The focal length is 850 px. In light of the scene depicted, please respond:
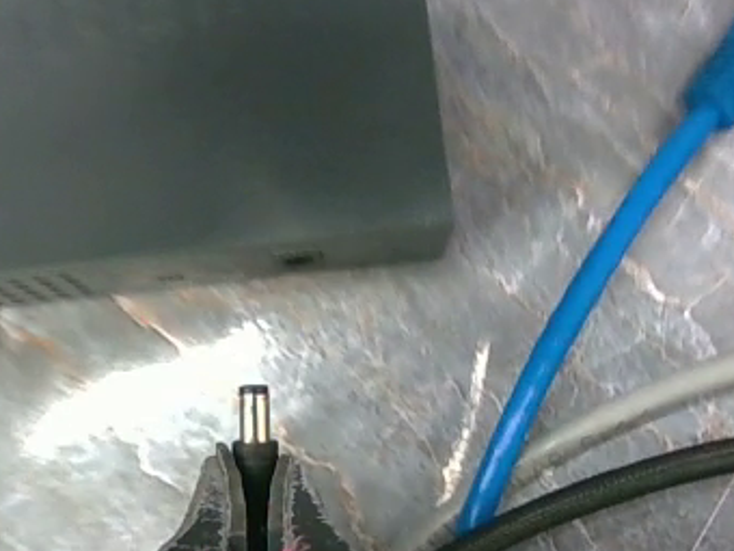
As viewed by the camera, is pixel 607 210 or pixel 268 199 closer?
pixel 268 199

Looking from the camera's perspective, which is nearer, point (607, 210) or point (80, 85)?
point (80, 85)

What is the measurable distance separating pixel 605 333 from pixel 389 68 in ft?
0.224

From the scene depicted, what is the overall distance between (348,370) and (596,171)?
0.217 feet

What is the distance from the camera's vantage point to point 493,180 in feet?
0.601

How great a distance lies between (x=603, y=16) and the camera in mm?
192

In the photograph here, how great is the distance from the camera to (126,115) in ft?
0.519

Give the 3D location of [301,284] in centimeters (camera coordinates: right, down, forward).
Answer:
(-1.4, 0.2, 17.7)

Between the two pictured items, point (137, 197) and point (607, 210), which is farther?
point (607, 210)

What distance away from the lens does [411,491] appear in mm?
167

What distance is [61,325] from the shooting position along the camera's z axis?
0.569 ft

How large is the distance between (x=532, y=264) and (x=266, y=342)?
0.057 meters

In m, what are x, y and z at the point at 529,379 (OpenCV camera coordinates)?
(0.030, 0.019, 0.160)

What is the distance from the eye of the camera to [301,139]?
158 millimetres

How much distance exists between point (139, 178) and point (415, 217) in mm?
51

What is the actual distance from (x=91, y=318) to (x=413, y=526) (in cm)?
7.9

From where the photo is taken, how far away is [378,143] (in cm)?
15.8

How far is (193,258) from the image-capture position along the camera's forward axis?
15.5 centimetres

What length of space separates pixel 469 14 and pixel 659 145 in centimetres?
4.9

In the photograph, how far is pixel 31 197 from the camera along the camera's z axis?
15.4cm

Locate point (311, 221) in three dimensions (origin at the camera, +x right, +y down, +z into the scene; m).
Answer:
(-0.010, -0.010, 0.155)
